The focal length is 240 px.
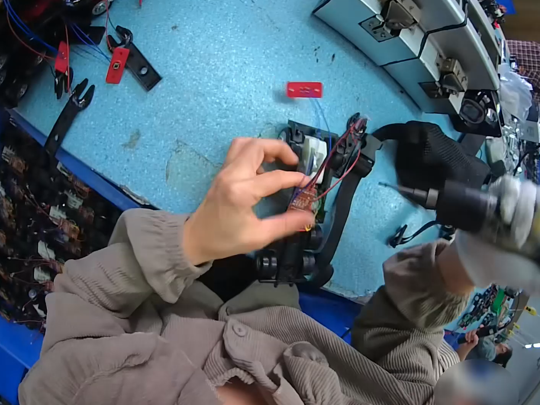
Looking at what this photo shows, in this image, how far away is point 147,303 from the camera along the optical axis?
264mm

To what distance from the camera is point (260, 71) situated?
23.6cm

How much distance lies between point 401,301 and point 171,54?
37.0 cm

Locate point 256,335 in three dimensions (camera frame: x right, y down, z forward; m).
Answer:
(-0.018, 0.151, 0.238)

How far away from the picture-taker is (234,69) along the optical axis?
0.227 m

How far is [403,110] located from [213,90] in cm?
28.5

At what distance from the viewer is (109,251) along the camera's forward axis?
21.5 cm

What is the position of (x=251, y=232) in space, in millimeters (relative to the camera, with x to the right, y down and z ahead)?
(-16, 26, 206)

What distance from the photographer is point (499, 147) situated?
397mm

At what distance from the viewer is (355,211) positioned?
0.329 meters

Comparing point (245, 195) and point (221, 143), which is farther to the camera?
point (221, 143)

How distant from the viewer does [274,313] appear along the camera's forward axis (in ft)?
1.047

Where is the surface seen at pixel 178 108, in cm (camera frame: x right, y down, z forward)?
(-9.7, -9.9, 22.0)

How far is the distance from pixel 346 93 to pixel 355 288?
31.4 cm

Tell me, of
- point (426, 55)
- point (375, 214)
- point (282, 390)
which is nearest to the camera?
point (282, 390)

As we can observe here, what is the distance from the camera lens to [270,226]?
0.680 feet

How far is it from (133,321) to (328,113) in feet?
1.235

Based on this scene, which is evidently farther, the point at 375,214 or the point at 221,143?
the point at 375,214

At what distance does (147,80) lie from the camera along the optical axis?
0.196 m

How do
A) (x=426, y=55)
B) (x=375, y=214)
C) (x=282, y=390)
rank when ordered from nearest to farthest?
(x=282, y=390) < (x=426, y=55) < (x=375, y=214)

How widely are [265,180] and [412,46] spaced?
243mm

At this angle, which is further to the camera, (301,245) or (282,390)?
(301,245)

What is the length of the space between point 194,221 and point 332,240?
0.596 ft
